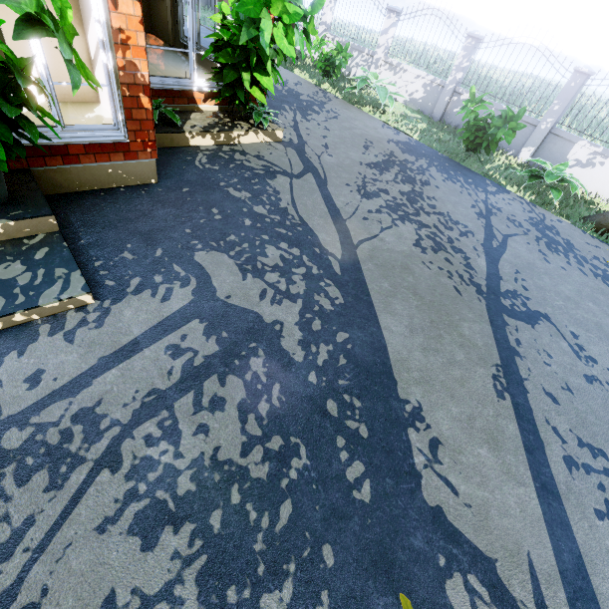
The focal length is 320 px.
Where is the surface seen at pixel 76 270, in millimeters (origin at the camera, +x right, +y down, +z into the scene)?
(-2139, -318, 3025)

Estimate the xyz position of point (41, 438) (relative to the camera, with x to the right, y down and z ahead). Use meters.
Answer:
(-1.76, 0.89, 2.17)

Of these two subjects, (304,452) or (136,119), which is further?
(136,119)

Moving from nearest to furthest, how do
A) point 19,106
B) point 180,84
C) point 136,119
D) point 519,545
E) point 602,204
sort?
point 519,545 → point 19,106 → point 136,119 → point 180,84 → point 602,204

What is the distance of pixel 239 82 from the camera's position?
5.39 meters

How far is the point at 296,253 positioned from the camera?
420cm

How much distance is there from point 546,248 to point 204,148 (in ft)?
22.0

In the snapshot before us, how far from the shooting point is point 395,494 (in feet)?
7.83

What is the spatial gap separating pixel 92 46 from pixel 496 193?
27.3 feet

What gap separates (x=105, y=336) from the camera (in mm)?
2785

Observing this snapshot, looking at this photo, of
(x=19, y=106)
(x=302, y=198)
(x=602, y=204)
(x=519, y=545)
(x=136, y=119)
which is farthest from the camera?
(x=602, y=204)

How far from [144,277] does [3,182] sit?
1480 mm

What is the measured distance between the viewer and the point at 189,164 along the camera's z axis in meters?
5.25

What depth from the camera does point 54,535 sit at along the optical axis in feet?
6.07

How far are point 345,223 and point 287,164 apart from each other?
2.01 m

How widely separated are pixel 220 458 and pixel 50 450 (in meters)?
1.10

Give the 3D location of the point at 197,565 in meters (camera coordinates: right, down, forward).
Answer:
(-0.62, 1.53, 1.89)

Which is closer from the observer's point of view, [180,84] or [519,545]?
[519,545]

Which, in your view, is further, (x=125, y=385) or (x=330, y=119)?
(x=330, y=119)

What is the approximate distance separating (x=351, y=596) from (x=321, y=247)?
3.57m

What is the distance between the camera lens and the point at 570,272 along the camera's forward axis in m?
5.56

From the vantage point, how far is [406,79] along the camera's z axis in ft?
37.8

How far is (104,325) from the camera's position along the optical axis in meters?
2.86
